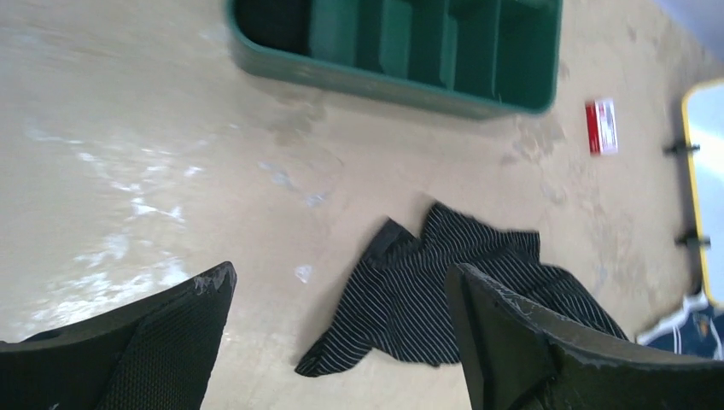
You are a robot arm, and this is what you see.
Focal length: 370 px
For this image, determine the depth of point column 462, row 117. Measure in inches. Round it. 16
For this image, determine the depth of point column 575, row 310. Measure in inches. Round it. 18
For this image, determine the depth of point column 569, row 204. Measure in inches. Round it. 19
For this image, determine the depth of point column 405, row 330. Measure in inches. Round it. 15
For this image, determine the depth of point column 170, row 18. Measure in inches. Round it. 12
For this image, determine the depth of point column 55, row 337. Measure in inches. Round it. 3
